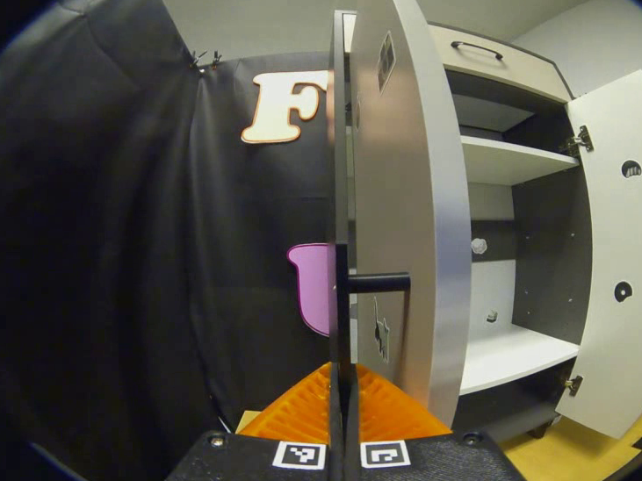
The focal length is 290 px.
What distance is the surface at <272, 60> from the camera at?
about 74.8 centimeters
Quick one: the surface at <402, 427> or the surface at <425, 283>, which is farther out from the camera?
the surface at <425, 283>
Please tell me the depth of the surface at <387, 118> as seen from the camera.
about 15.3 centimeters
